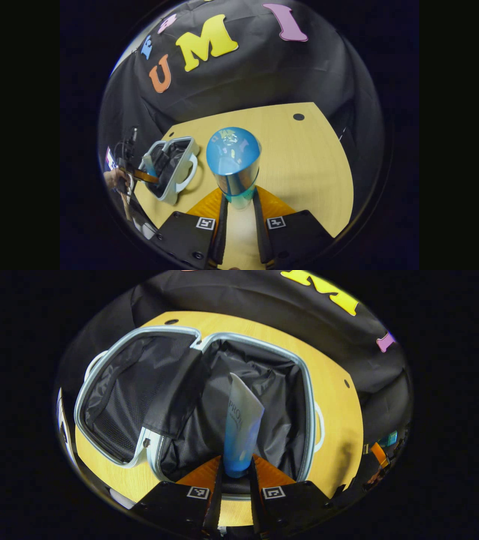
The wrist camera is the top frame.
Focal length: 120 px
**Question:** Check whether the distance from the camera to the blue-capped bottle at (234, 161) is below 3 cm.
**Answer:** No

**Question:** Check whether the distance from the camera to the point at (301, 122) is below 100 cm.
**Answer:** Yes

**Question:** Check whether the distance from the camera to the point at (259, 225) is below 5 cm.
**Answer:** No

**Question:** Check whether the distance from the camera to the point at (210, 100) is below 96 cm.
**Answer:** Yes

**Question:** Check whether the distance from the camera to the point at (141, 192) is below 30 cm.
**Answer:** No

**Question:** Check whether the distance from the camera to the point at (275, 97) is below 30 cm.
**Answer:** No

